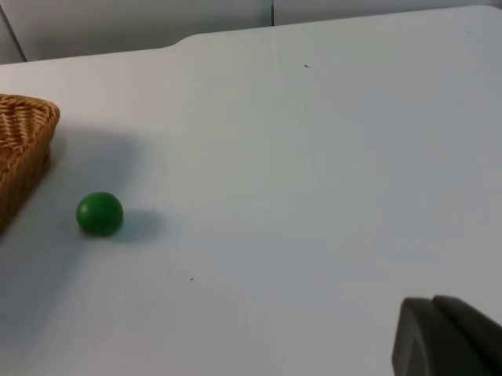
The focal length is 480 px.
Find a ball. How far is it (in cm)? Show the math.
Location: (99, 213)
Edges: (99, 192), (99, 236)
Span in the image = 236 - 192 = 44 px
Real span ≈ 4.3 cm
Distance = focal length · real span / span in the image = 480 · 4.3 / 44 = 46.9 cm
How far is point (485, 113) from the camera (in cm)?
57.4
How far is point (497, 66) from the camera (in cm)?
63.4
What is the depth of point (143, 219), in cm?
49.5
